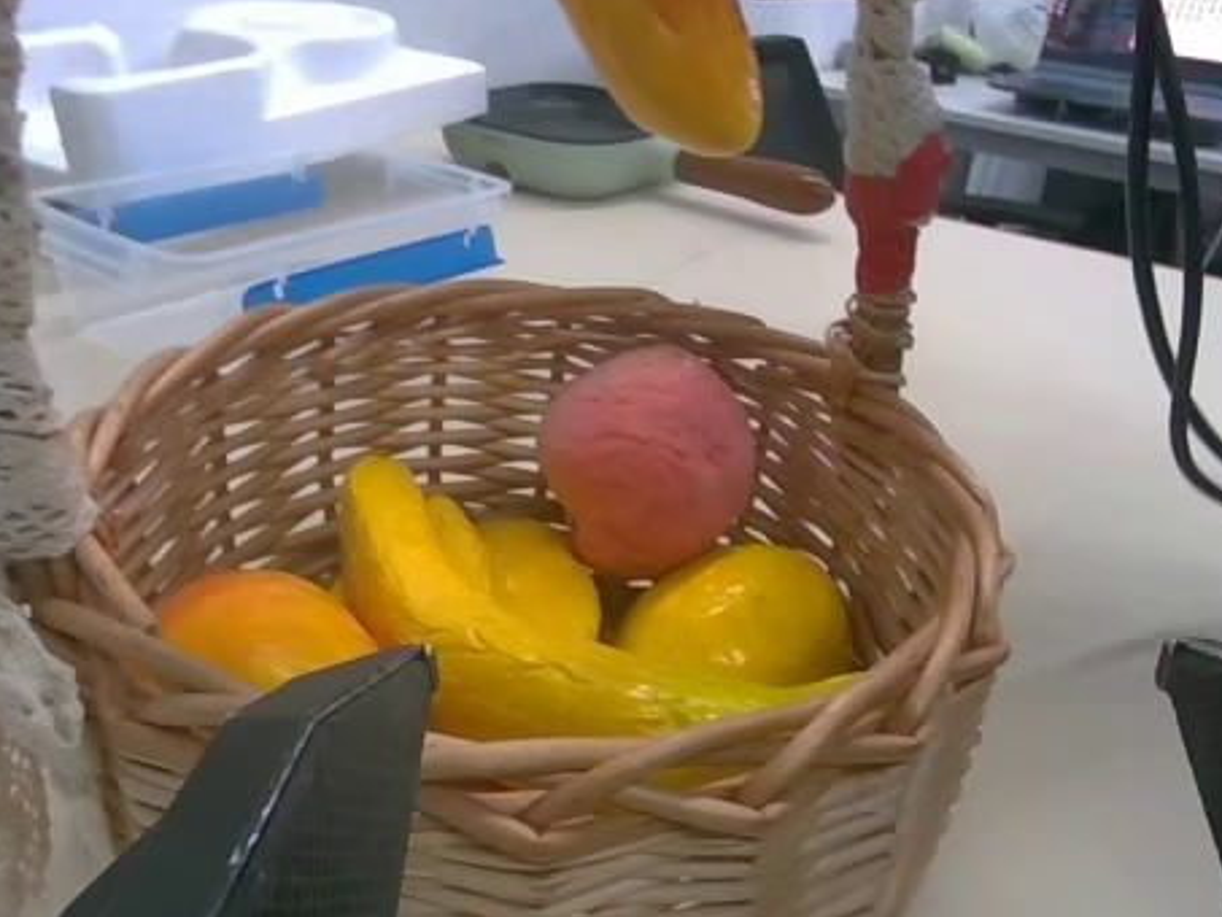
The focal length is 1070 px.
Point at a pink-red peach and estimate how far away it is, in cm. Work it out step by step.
Pixel: (646, 449)
Endpoints: (608, 360), (694, 558)
Size in the image = √((694 - 608)² + (558 - 360)²) = 216 px
Actual size ≈ 5.7 cm
Depth = focal length × actual size / size in the image = 1070 × 5.7 / 216 = 28.2 cm
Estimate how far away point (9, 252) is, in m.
0.14
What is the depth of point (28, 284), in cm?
14.6
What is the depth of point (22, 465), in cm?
15.5
